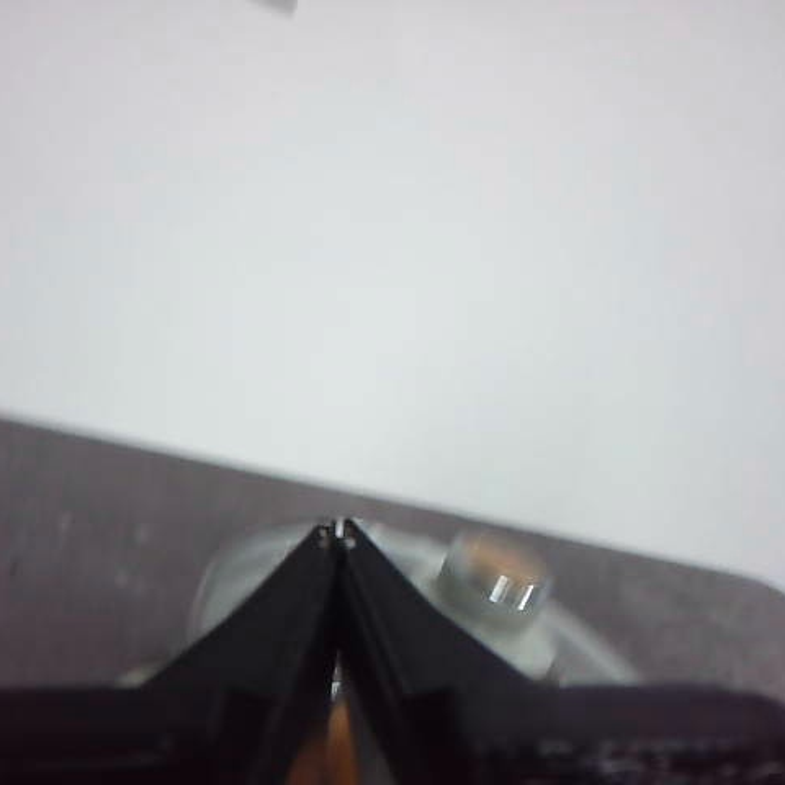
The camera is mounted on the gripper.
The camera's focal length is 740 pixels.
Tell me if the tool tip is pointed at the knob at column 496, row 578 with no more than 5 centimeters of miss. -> no
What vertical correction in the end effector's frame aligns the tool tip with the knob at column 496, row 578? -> 10.1 centimeters down
